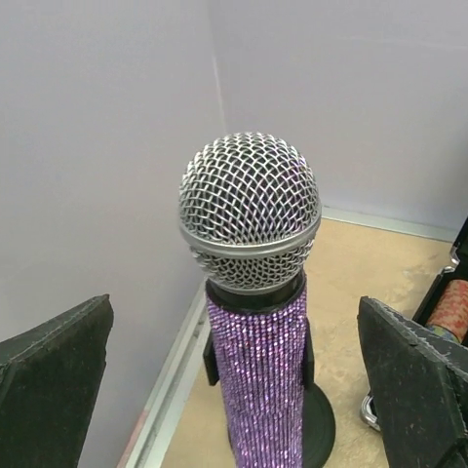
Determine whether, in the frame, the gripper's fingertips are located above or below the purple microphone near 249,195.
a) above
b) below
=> b
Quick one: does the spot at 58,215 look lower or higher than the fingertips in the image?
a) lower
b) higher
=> b
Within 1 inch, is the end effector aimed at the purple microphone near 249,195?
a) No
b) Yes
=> a
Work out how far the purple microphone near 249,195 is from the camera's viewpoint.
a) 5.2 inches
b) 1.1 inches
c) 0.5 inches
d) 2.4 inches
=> a
